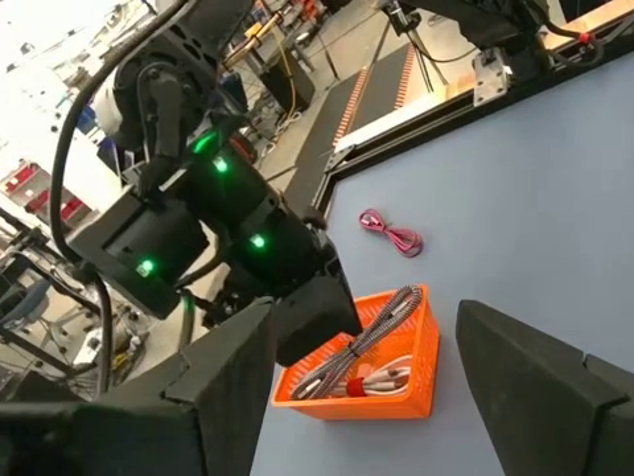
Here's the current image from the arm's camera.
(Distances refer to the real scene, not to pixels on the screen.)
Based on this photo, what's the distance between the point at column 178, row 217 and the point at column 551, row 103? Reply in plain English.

0.520 m

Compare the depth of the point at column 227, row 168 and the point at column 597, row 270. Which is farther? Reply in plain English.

It's the point at column 597, row 270.

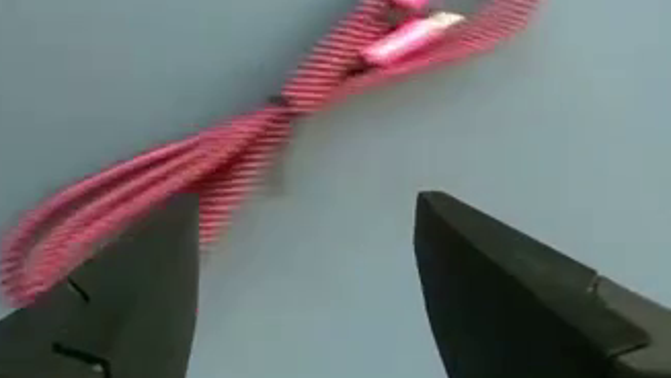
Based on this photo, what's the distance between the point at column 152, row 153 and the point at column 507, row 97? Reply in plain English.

0.102 m

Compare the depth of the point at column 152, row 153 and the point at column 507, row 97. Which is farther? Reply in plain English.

It's the point at column 507, row 97.

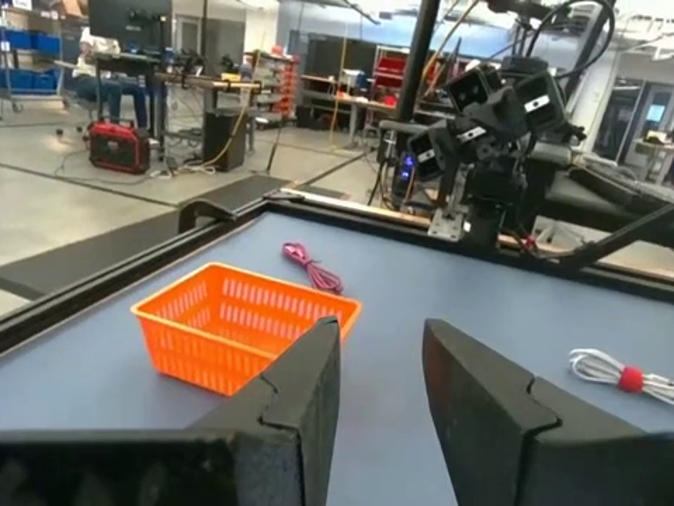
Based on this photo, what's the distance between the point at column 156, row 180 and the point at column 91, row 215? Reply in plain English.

0.680 m

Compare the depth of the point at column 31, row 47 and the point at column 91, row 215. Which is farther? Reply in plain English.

It's the point at column 31, row 47.

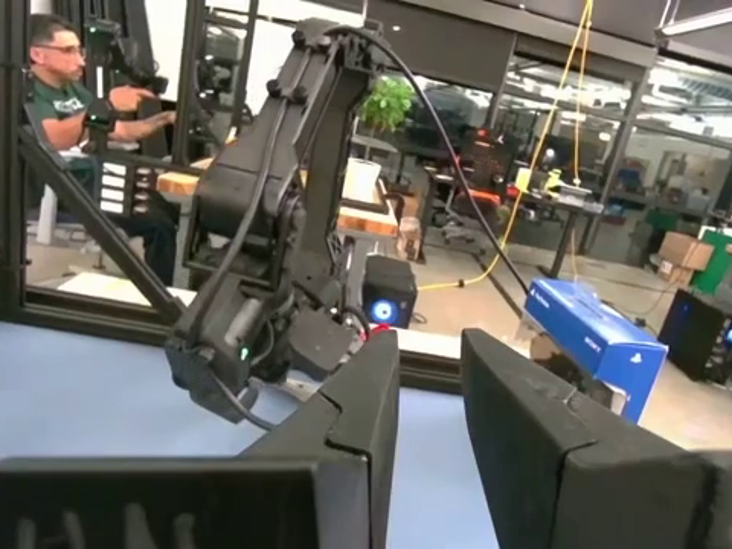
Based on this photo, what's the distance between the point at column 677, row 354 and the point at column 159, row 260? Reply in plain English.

3.093 m

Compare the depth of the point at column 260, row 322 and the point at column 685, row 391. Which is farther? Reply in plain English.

It's the point at column 685, row 391.

